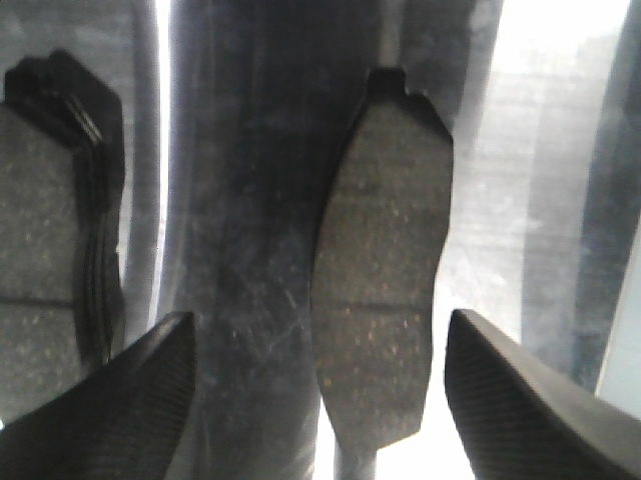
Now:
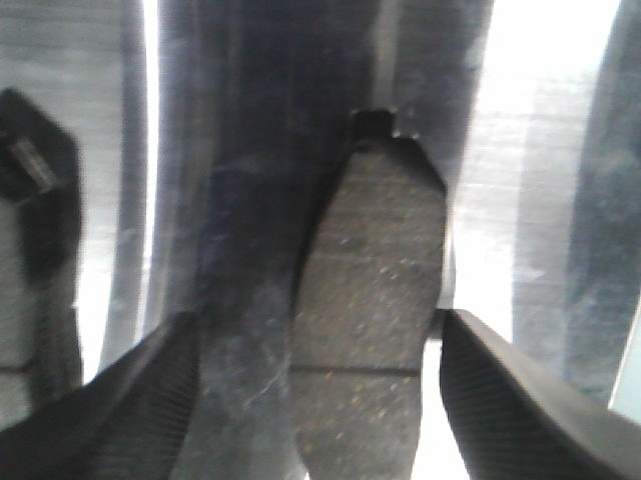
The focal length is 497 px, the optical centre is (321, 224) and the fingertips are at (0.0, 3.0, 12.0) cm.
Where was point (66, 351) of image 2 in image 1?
[108, 294]
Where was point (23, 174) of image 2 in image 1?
[78, 127]
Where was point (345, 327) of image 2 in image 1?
[362, 266]
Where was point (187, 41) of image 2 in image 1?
[219, 7]
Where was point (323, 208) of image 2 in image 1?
[341, 156]
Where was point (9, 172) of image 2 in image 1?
[65, 124]
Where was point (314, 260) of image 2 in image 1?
[334, 204]
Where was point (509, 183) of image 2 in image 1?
[516, 138]
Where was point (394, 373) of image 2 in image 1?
[406, 310]
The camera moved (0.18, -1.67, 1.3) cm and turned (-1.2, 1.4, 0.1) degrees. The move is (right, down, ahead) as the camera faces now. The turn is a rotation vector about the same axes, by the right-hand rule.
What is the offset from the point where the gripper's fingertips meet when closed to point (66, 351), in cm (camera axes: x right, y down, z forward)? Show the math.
Same point in image 1: (108, 294)
Lens distortion: small
Corrected for the turn = (108, 294) rotated by (1.2, -1.4, -0.1) degrees = (94, 284)
Parallax in y = 284 - 351 = -67 px
Pixels from centre = 284 - 224 = 60 px
Depth = (focal length * move down - pixels from centre * move ahead) / parallax = (497 * (-1.67) - 60 * 1.3) / (-67) = (-829.99 - 78) / (-67) = -907.99 / (-67) = 13.6 cm
Right of the camera = (x - centre x) * depth / focal length = (66 - 321) * 13.6 / 497 = -7.0 cm
Down from the camera = (y - centre y) * depth / focal length = (351 - 224) * 13.6 / 497 = 3.5 cm
From the fingertips = (right, down, depth) - fingertips = (-7.0, 3.5, 13.6) - (0.0, 3.0, 12.0) = (-7.0, 0.5, 1.6) cm
If I closed now, would that point be between the fingertips? no
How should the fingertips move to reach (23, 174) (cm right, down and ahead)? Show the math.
Same point in image 1: (78, 127)
Lens distortion: small
Corrected for the turn = (78, 127) rotated by (1.2, -1.4, -0.1) degrees = (61, 115)
Parallax in y = 115 - 174 = -59 px
Pixels from centre = 115 - 224 = -109 px
Depth = (focal length * move down - pixels from centre * move ahead) / parallax = (497 * (-1.67) - (-109) * 1.3) / (-59) = (-829.99 - (-141.7)) / (-59) = -688.29 / (-59) = 11.7 cm
Right of the camera = (x - centre x) * depth / focal length = (23 - 321) * 11.7 / 497 = -7.0 cm
Down from the camera = (y - centre y) * depth / focal length = (174 - 224) * 11.7 / 497 = -1.2 cm
From the fingertips = (right, down, depth) - fingertips = (-7.0, -1.2, 11.7) - (0.0, 3.0, 12.0) = (-7.0, -4.2, -0.3) cm
If I closed now, would that point be between the fingertips? no
